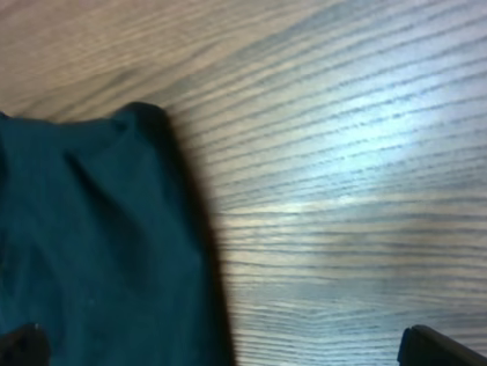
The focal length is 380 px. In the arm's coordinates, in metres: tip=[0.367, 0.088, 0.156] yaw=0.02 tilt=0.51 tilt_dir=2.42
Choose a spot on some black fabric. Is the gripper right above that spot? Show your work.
Black fabric: pixel (79, 198)
Spot straight below the gripper: (320, 238)
Gap right in the picture ≈ -0.176 m
Gap up in the picture ≈ 0.022 m
Picture right, in the arm's axes = (cos(yaw), sin(yaw)) = (cos(0.02), sin(0.02)) = (1.000, 0.020)
Picture up, in the arm's axes = (-sin(yaw), cos(yaw)) = (-0.020, 1.000)
Move = gap right * picture right + gap up * picture up = -0.176 * (1.000, 0.020) + 0.022 * (-0.020, 1.000) = (-0.176, 0.018) m
Goal = tip + move = (0.367, 0.088) + (-0.176, 0.018) = (0.191, 0.106) m
Distance to move = sqrt((-0.176)^2 + 0.018^2) = 0.177 m
Lined up (within 0.02 m)? 0.177 >= 0.02, so no
